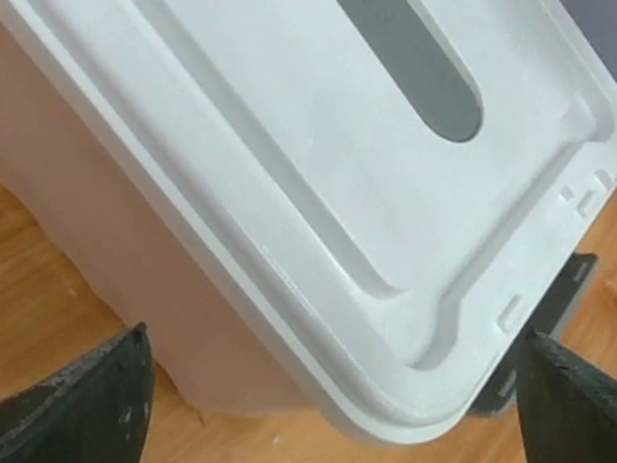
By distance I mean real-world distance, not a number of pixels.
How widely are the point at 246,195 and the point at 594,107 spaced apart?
0.591 feet

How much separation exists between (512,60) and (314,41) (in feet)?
0.31

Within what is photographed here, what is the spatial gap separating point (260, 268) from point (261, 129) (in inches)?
1.58

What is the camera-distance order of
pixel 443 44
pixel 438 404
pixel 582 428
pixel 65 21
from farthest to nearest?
pixel 443 44 → pixel 438 404 → pixel 65 21 → pixel 582 428

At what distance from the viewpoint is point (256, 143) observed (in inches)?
8.04

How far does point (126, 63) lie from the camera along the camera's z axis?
19.1 centimetres

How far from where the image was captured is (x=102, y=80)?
0.19 metres

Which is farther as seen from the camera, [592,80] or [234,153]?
[592,80]

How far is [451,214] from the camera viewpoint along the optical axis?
0.24m

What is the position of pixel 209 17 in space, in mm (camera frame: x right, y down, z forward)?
(-28, -60, 210)

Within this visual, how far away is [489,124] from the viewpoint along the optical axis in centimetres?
26.3

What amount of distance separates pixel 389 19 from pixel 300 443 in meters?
0.21

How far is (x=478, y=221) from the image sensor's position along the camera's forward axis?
0.24 meters

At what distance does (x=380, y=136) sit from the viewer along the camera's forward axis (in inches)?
9.12

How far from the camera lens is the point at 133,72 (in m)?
0.19

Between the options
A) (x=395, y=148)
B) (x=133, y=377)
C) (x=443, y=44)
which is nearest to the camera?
(x=133, y=377)

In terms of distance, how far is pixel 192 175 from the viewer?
191mm

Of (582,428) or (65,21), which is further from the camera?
(65,21)

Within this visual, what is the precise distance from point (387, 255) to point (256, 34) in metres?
0.07

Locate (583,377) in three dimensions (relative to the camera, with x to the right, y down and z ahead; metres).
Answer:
(0.043, 0.023, 0.112)

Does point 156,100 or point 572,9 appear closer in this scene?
point 156,100

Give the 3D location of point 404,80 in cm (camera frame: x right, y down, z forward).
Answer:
(3.2, -5.0, 24.6)
